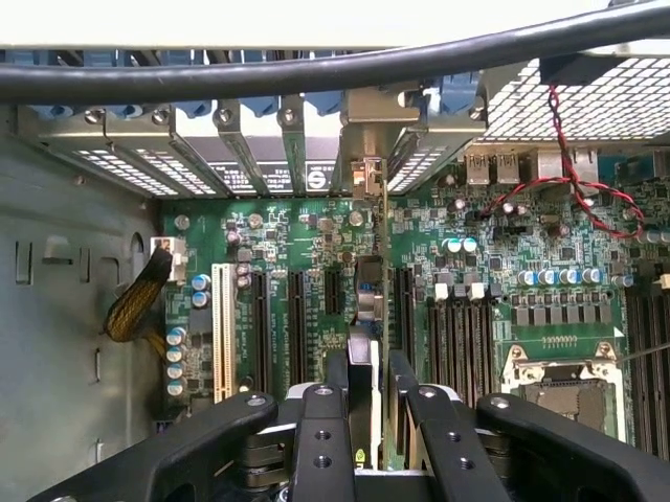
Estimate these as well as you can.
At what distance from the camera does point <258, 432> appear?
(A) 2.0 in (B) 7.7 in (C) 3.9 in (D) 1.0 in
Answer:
(C) 3.9 in
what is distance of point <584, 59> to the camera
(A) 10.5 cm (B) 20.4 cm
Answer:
(A) 10.5 cm
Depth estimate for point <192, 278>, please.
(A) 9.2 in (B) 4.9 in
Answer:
(A) 9.2 in
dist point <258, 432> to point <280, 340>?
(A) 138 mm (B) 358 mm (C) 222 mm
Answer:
(A) 138 mm
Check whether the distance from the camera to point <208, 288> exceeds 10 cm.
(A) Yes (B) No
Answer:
(A) Yes
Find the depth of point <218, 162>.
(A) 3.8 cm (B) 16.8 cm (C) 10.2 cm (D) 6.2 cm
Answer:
(B) 16.8 cm
